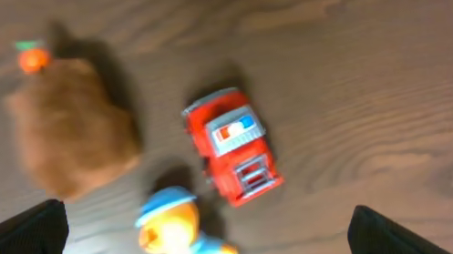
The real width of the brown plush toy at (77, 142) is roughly 7.2 centimetres.
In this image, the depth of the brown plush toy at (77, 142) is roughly 20.9 centimetres.
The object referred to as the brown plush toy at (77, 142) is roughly 10.4 centimetres long.
